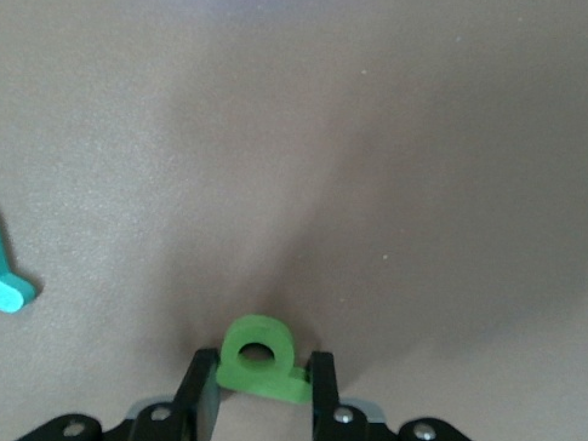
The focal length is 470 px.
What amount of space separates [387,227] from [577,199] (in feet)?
0.21

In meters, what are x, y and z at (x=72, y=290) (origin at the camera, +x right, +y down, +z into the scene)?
(-0.072, 0.023, 0.152)

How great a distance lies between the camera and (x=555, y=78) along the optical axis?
14.7 centimetres

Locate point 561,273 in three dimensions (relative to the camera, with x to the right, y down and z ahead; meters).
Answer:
(0.091, 0.018, 0.159)

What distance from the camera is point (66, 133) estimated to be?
14.4cm

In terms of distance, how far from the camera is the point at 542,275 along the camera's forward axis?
0.520 feet

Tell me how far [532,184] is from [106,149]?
137 mm

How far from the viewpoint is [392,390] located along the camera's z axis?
0.16m

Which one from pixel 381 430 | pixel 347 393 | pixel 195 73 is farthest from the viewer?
pixel 347 393

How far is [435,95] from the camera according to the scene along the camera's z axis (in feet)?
0.48

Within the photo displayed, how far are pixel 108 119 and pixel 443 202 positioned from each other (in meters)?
0.11

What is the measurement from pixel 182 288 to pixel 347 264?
0.05 meters

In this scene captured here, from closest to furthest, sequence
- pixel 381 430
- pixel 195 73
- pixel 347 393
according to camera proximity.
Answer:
pixel 381 430, pixel 195 73, pixel 347 393

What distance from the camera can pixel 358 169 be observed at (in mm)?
149

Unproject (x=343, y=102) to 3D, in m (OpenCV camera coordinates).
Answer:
(0.016, -0.037, 0.145)

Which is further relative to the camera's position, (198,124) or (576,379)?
(576,379)

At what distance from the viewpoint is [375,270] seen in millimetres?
156

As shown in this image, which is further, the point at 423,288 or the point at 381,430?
the point at 423,288

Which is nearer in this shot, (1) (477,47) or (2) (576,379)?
(1) (477,47)

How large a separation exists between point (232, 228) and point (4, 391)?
9.5 cm

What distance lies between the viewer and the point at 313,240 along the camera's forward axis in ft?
0.50

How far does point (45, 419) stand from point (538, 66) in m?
0.20

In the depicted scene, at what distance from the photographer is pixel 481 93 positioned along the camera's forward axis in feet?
0.48
